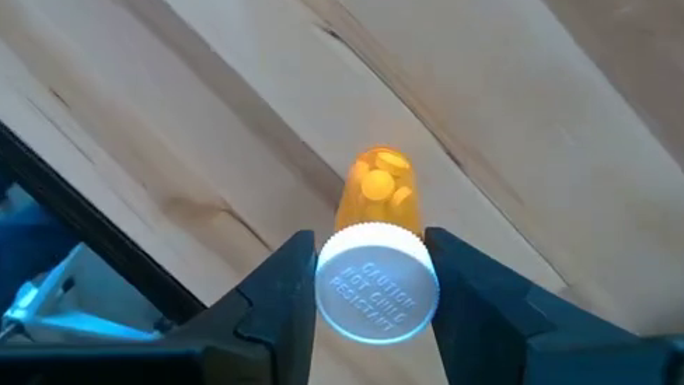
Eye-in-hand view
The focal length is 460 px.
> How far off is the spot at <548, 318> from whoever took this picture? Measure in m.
About 0.066 m from the camera.
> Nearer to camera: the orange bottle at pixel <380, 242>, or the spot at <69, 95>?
Going with the orange bottle at pixel <380, 242>.
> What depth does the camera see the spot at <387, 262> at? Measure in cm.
Estimated at 8.9 cm.
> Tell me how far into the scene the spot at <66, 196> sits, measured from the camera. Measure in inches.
7.9 in.
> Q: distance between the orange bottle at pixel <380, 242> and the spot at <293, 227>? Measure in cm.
Around 10.5 cm, point to point.
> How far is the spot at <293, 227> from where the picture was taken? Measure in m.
0.189 m or so.
